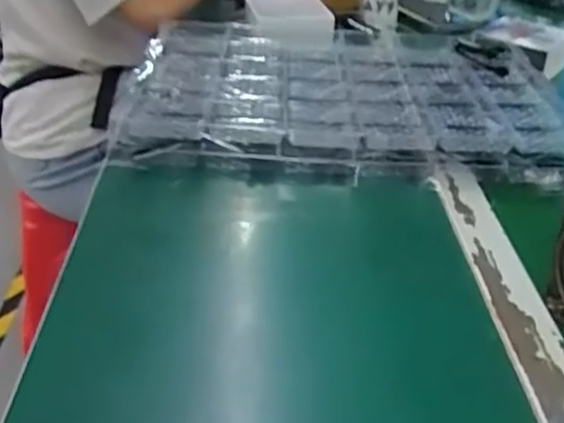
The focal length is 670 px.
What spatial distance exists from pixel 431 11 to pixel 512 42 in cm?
33.3

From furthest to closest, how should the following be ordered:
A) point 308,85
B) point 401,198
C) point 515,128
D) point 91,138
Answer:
point 91,138 → point 308,85 → point 515,128 → point 401,198

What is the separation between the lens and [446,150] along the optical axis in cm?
60.7

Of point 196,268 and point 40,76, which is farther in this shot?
point 40,76

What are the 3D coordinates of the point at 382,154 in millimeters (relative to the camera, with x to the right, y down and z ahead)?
(91, -52, 607)

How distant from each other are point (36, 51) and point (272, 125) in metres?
0.573

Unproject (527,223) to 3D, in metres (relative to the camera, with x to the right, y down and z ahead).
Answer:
(0.231, 0.011, 0.624)

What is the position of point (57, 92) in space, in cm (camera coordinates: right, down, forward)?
(-35.0, -18.7, 107.2)

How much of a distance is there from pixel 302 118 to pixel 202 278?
0.609 feet

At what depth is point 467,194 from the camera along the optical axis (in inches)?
23.71

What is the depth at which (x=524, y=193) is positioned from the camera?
2.007 feet

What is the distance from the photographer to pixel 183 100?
0.692m

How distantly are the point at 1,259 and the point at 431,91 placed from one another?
5.155ft

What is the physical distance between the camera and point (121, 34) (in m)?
0.958

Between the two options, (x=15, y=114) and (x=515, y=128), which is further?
(x=15, y=114)

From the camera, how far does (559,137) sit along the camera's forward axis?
0.632 metres

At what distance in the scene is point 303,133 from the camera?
2.045ft

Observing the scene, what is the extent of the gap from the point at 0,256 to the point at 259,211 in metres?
1.561

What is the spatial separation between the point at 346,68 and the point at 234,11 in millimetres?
384

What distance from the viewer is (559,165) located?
605mm

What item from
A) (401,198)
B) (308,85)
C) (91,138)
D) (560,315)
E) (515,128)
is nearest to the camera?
(560,315)

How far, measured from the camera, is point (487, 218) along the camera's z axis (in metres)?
0.564
